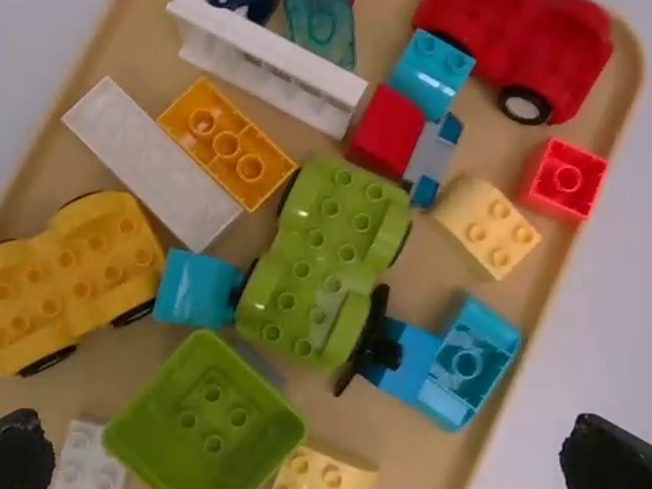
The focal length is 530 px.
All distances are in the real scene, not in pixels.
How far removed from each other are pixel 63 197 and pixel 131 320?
0.245 ft

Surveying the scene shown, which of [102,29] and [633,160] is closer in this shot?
[102,29]

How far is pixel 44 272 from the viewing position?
24.3cm

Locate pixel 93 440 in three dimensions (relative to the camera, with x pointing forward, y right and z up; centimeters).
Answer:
(25.0, -11.2, -9.5)

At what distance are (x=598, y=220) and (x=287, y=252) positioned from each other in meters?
0.169

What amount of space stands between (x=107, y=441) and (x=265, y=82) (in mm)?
182

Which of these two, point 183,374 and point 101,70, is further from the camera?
point 101,70

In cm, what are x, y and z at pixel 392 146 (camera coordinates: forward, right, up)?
(25.6, 3.1, 4.6)

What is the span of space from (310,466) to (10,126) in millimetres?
230

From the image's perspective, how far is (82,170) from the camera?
270mm

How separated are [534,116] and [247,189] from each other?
150 millimetres

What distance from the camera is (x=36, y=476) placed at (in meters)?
0.088

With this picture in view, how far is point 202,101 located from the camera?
0.260m

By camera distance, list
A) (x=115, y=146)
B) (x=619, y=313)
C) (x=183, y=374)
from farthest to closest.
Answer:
1. (x=619, y=313)
2. (x=115, y=146)
3. (x=183, y=374)

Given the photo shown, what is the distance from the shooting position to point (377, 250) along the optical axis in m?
0.247

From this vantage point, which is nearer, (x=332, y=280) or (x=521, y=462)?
(x=332, y=280)

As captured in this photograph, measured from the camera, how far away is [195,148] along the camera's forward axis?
26.0 cm

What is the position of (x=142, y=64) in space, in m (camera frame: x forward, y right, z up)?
(0.277, -0.097, 0.095)

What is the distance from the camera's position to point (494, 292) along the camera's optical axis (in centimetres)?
27.7

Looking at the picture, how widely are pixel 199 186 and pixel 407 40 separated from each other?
5.38 inches

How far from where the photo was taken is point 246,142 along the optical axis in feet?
0.850

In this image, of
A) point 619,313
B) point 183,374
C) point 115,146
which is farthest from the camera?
point 619,313

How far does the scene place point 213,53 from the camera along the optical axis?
0.881ft
